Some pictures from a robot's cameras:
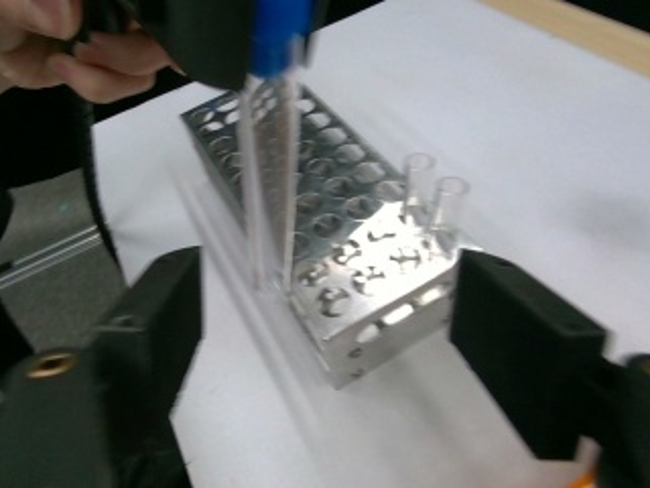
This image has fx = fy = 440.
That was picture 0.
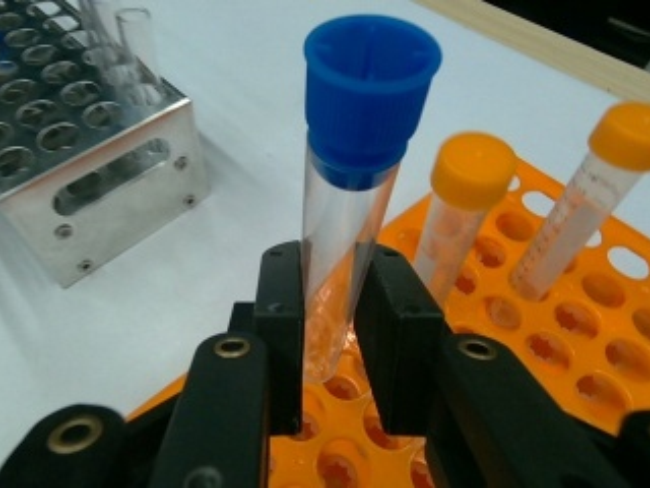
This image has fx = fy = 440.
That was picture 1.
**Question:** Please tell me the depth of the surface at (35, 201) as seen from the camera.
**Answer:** 18.6 centimetres

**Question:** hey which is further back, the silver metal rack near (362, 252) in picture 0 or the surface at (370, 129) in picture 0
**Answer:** The surface at (370, 129) in picture 0

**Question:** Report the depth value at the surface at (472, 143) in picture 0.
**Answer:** 40.9 centimetres

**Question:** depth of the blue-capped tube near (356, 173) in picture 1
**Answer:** 5.7 centimetres

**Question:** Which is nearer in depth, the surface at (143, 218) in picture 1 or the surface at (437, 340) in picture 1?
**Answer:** The surface at (437, 340) in picture 1

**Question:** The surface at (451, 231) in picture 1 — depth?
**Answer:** 13.6 centimetres

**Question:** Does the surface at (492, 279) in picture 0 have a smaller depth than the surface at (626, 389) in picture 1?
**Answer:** Yes

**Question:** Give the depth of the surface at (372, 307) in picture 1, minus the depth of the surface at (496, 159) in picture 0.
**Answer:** -30.7 centimetres

